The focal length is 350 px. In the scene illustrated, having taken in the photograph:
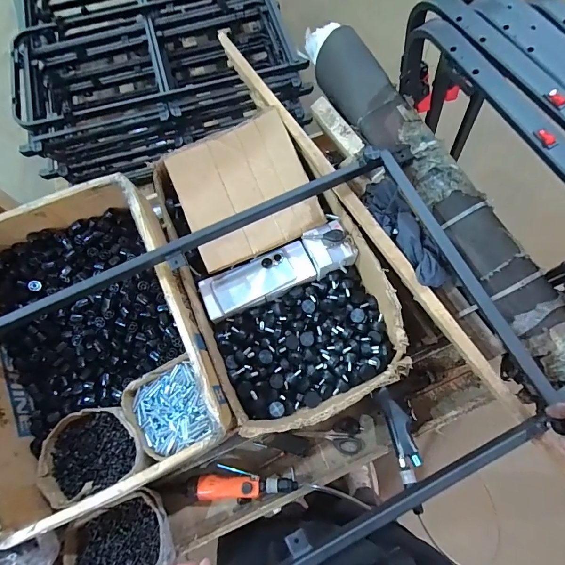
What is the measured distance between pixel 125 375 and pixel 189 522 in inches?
12.04

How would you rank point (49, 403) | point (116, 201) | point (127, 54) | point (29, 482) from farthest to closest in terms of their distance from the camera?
point (127, 54) → point (116, 201) → point (49, 403) → point (29, 482)

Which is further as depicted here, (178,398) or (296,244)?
(296,244)

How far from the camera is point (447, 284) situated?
24.11 inches

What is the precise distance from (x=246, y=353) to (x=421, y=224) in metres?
0.39

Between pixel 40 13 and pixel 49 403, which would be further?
pixel 40 13

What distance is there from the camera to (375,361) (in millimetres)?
642

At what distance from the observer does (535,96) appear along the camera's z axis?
1.531 ft

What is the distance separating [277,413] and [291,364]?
0.09m

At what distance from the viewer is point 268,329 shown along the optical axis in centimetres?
68.7

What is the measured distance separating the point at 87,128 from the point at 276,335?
135.1 cm

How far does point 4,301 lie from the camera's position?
0.68 meters

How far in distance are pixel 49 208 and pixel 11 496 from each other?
18.89 inches

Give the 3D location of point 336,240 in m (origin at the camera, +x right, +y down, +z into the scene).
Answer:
(0.103, -0.081, 0.677)

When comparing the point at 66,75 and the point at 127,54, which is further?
the point at 127,54

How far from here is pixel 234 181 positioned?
0.72m

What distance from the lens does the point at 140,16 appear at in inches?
57.05

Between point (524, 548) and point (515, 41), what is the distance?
188.8 cm

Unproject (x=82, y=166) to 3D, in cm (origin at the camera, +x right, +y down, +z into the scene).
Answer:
(-81.5, -47.3, 143.9)

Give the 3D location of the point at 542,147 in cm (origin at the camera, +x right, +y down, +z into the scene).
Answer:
(32.6, -16.9, 44.3)

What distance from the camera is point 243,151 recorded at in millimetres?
718

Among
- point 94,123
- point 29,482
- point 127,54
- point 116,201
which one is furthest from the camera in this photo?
point 127,54

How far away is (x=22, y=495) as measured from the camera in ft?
1.79
